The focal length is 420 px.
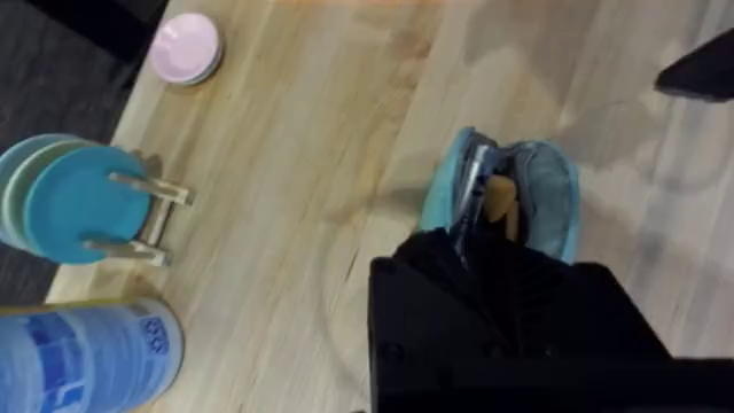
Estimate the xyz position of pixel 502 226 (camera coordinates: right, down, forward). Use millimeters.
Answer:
(118, 13, 356)

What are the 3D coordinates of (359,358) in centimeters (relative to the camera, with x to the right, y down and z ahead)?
(-0.4, 13.9, 39.2)

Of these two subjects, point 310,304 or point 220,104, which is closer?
point 310,304

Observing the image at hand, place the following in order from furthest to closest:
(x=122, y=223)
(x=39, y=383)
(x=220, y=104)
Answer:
1. (x=220, y=104)
2. (x=122, y=223)
3. (x=39, y=383)

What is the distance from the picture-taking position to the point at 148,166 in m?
0.464

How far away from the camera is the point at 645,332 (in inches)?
5.04

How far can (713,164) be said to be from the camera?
14.04 inches

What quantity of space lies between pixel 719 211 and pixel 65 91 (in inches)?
75.73

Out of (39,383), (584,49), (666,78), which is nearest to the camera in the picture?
(666,78)

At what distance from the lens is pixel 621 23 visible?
385 mm

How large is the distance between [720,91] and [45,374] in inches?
15.55

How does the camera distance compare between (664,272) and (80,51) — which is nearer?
(664,272)

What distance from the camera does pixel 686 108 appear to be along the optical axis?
366 mm

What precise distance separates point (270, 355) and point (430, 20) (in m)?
0.370

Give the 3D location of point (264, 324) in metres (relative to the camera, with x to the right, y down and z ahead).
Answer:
(-0.099, 0.112, 0.414)

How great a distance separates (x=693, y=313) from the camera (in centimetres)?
34.6

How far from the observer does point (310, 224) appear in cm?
41.9

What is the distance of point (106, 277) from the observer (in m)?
0.456

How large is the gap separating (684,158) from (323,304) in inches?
13.66

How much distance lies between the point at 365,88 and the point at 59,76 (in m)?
1.683

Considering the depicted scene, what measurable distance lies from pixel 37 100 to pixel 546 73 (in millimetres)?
1878

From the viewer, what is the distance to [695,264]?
350 mm
